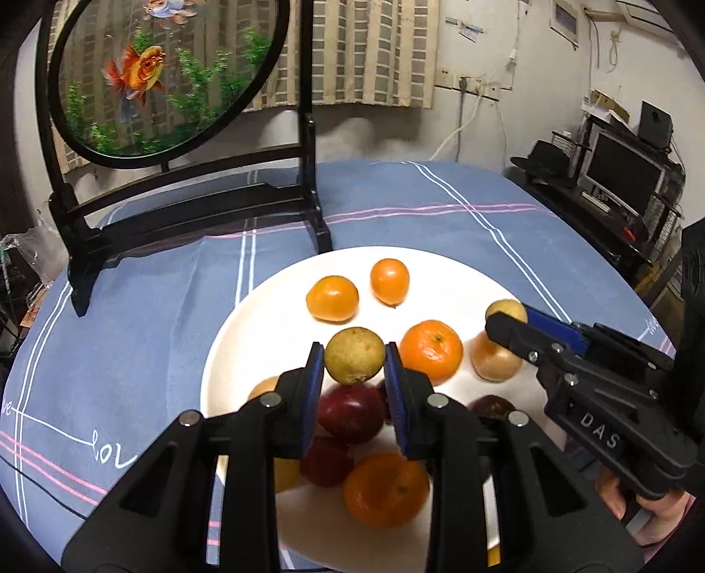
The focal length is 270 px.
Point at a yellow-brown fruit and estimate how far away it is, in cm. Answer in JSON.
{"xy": [355, 360], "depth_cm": 10.5}
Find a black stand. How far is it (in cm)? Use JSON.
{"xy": [198, 211], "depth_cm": 28.5}
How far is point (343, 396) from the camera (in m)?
0.134
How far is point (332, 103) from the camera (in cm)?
71.9
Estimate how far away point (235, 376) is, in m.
0.163
